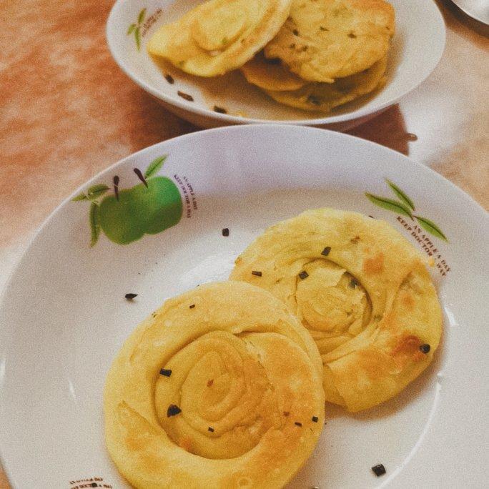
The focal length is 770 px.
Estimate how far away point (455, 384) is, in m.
0.33
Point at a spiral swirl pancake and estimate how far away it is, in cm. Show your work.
Location: (215, 393)
Endpoints: (108, 445), (314, 344)
Size in pixels = √((314 − 108)² + (445 − 344)²) = 229 px
Actual size ≈ 9.3 cm
Depth = focal length × actual size / size in pixels = 770 × 9.3 / 229 = 31.3 cm
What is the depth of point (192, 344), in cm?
32.2
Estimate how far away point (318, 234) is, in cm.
35.7
